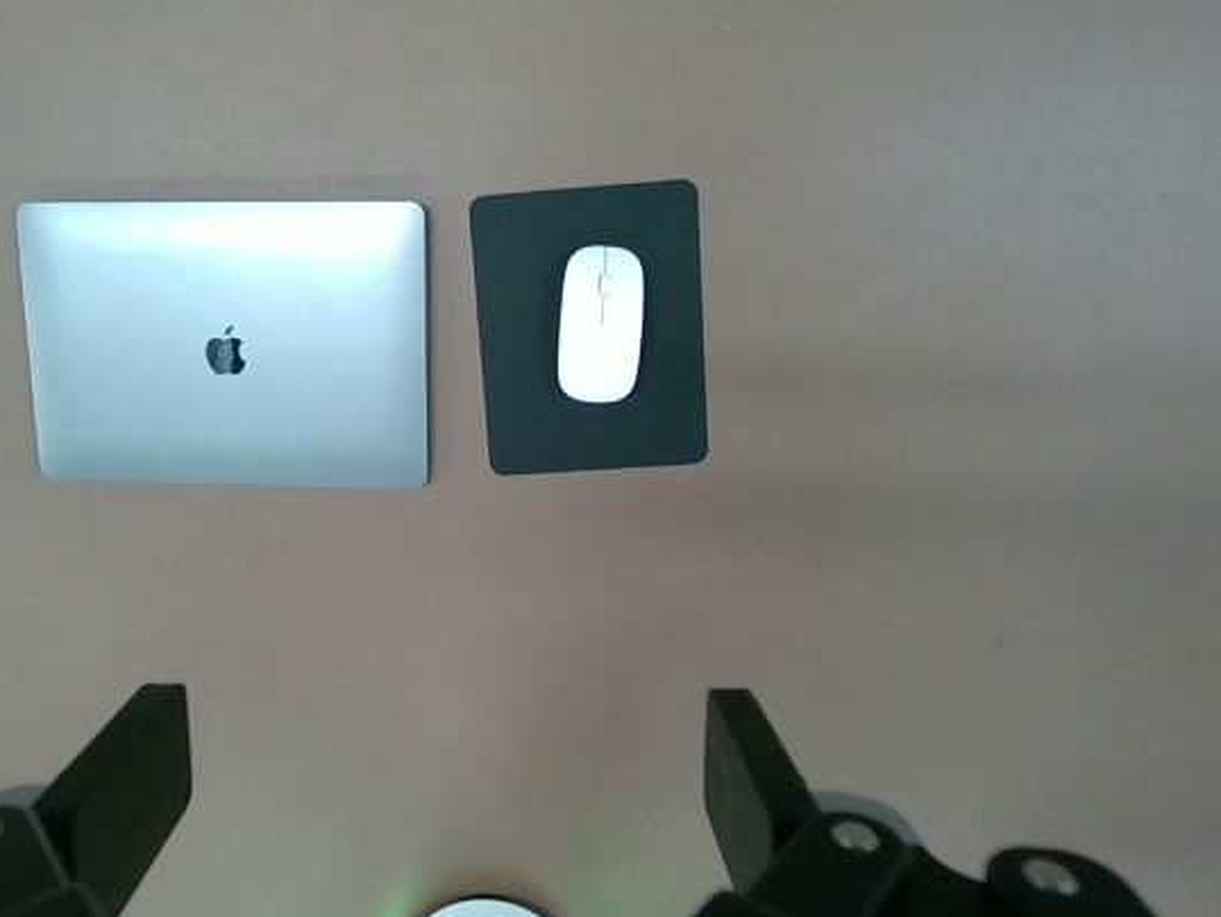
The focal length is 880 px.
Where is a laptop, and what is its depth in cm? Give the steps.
Position in the image: (214, 341)
Endpoints: (28, 345), (425, 345)
Span in the image = 425 - 28 = 397 px
Physical span ≈ 30.4 cm
Distance from the camera = focal length × physical span / span in the image = 880 × 30.4 / 397 = 67.4 cm
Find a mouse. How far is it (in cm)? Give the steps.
Position in the image: (602, 291)
Endpoints: (596, 403), (606, 247)
Span in the image = √((606 - 596)² + (403 - 247)²) = 156 px
Physical span ≈ 11.2 cm
Distance from the camera = focal length × physical span / span in the image = 880 × 11.2 / 156 = 63.2 cm
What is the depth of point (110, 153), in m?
0.641
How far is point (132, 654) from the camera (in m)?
0.713
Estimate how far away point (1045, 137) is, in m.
0.612
